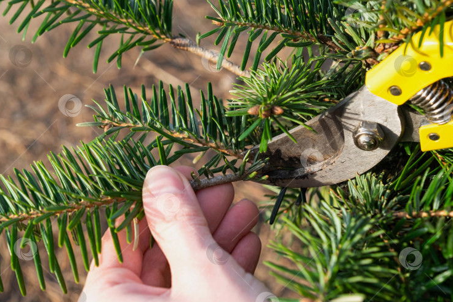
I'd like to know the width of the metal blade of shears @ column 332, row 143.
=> I'd put it at 1.2 inches.
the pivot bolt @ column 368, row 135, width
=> Best guess: 0.5 inches.
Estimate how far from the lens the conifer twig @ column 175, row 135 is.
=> That's 10.2 inches.
